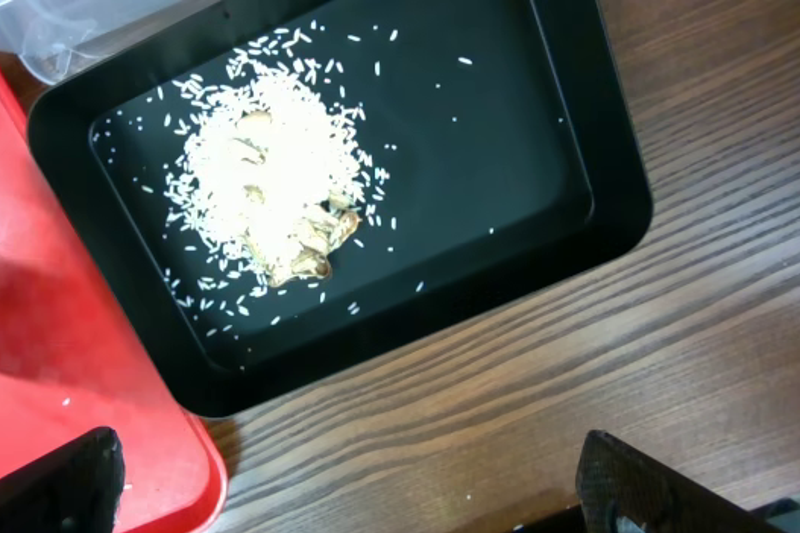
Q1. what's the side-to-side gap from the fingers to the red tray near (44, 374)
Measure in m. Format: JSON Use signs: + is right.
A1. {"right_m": -0.190}

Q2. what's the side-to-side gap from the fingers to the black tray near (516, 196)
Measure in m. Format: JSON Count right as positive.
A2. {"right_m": 0.093}

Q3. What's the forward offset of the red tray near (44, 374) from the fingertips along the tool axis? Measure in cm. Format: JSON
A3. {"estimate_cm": 17.6}

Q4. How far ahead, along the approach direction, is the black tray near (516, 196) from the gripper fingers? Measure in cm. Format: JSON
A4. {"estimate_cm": 19.9}

